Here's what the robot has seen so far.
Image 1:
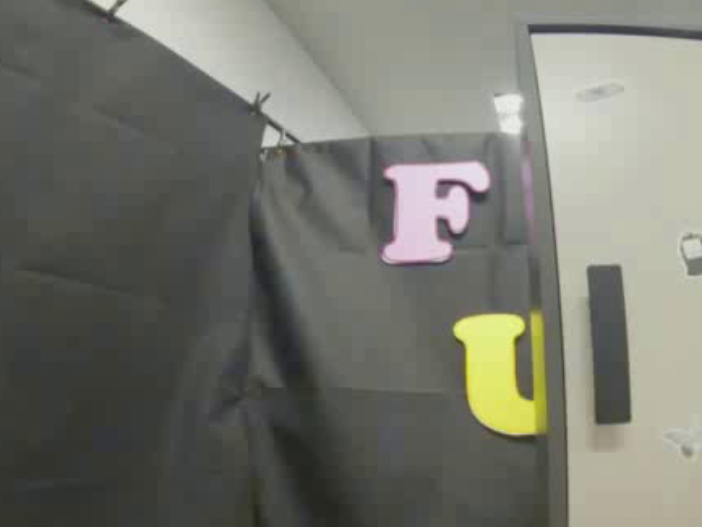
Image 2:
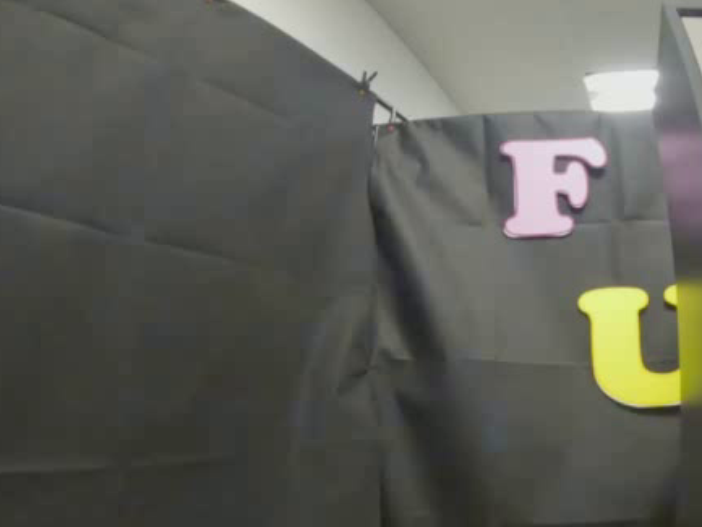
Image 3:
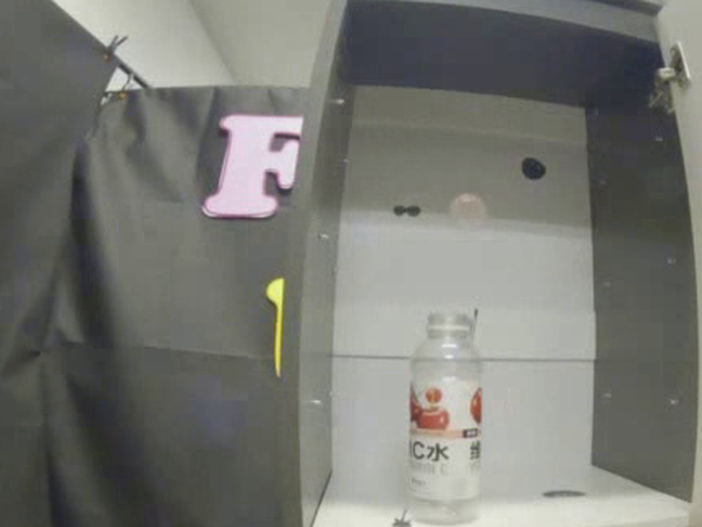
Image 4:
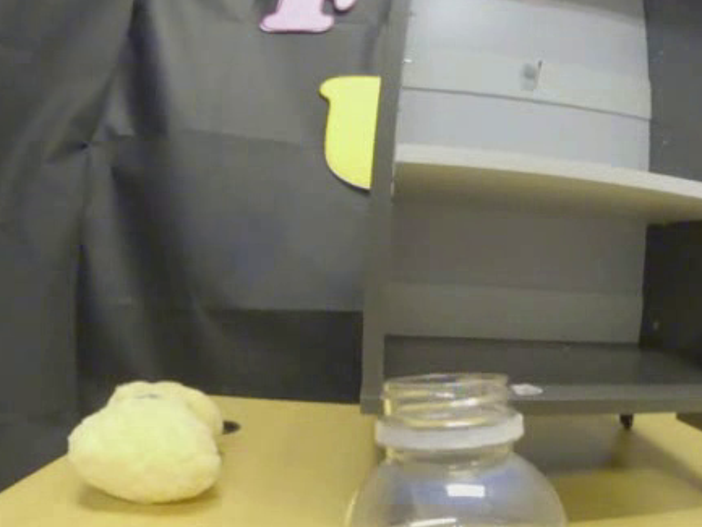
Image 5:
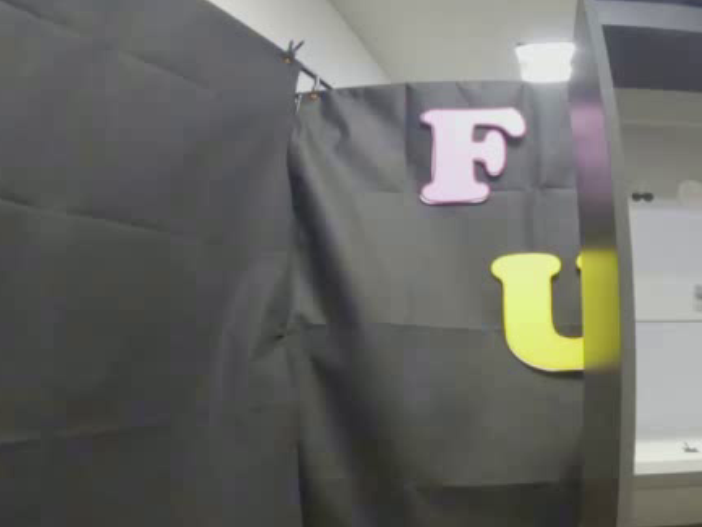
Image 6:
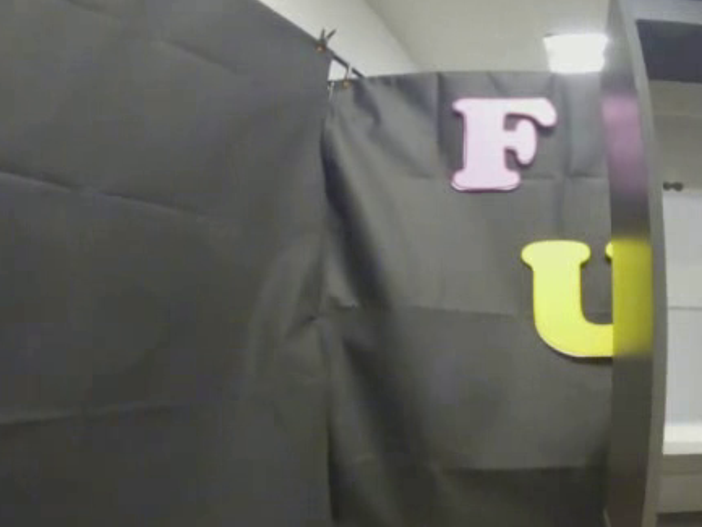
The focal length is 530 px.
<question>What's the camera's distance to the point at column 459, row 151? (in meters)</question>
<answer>1.29</answer>
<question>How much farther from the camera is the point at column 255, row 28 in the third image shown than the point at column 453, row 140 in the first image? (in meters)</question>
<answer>1.33</answer>
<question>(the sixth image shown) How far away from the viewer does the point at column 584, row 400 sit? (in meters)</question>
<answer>0.92</answer>
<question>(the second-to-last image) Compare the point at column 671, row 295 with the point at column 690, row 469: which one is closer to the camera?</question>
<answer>point at column 690, row 469</answer>
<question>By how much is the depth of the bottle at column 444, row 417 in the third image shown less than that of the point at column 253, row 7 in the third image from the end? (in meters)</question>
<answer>0.71</answer>
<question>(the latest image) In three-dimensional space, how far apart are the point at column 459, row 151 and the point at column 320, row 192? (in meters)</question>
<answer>0.37</answer>
